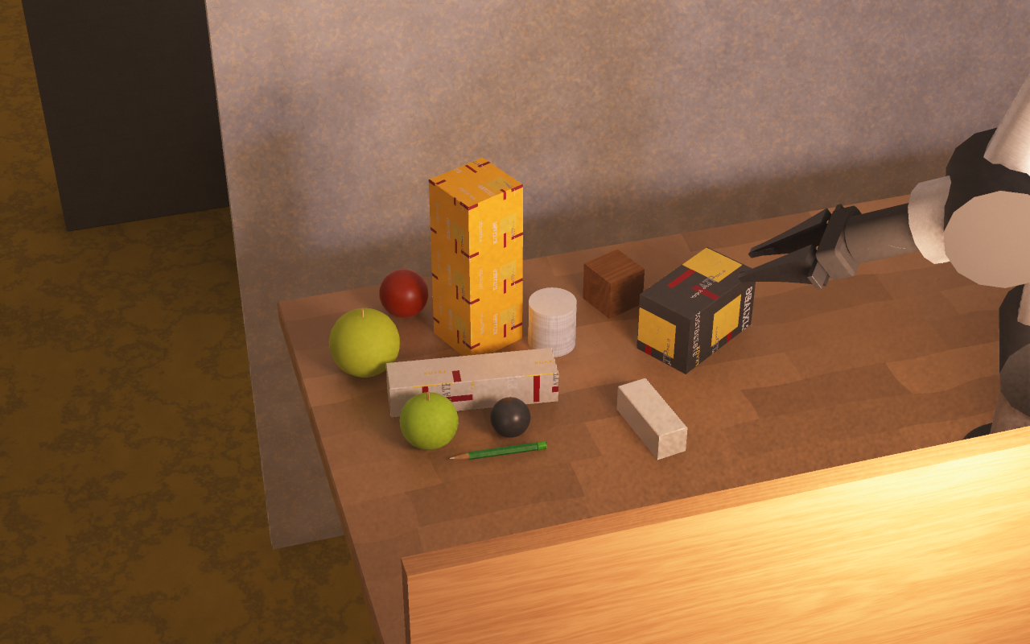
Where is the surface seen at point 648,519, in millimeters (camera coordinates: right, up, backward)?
(103, -151, -1266)

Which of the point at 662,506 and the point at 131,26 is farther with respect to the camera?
the point at 131,26

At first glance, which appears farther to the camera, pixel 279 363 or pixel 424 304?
pixel 279 363

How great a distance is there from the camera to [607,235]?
246.3cm

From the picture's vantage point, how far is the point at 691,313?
1.80 metres

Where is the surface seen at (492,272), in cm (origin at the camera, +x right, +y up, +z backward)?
(-2.4, 5.4, -180.1)

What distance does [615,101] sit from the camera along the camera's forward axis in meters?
2.33

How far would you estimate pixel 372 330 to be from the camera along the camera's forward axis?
5.878 ft

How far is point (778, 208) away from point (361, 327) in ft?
3.11

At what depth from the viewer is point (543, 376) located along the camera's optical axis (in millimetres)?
1776

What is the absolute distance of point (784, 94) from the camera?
94.66 inches

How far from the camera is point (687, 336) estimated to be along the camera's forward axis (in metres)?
1.81

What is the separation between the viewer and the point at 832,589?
1.37 metres

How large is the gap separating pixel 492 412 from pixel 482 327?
13.1cm

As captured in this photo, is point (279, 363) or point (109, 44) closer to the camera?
point (279, 363)

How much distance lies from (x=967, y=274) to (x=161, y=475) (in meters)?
1.72

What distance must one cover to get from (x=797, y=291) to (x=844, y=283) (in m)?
0.06

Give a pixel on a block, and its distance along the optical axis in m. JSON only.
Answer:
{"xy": [613, 283], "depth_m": 1.892}
